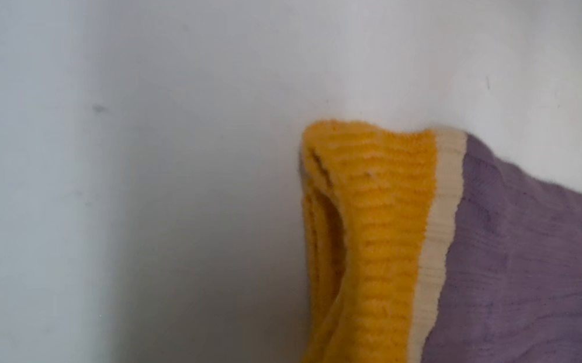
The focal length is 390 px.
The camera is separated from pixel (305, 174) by 0.10 meters.
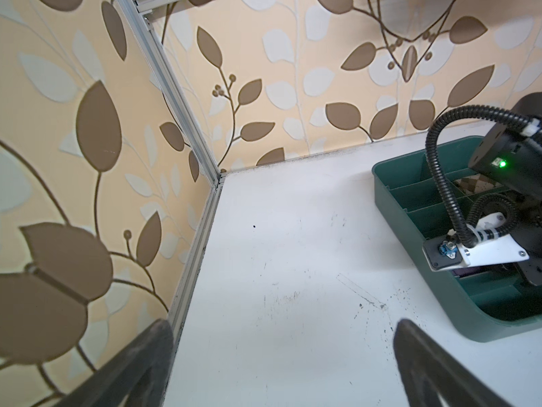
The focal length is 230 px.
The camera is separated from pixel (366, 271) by 0.39 meters.
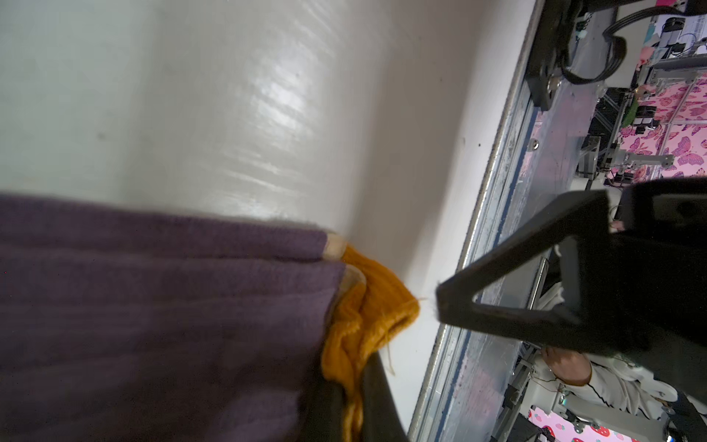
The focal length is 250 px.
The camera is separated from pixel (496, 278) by 0.10 meters.
